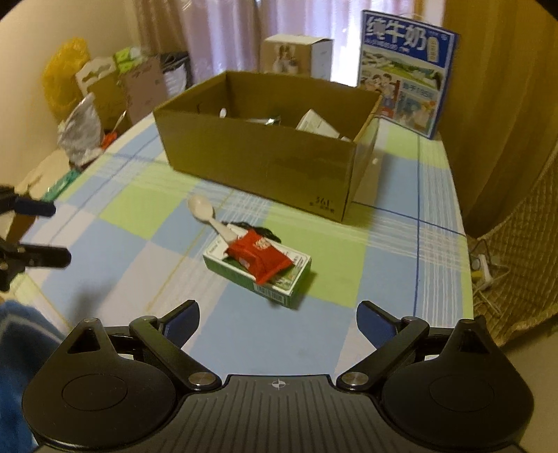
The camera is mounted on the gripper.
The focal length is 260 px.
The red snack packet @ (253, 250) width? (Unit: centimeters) 3.7 centimeters
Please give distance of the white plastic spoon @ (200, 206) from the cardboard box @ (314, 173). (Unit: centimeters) 17.8 centimeters
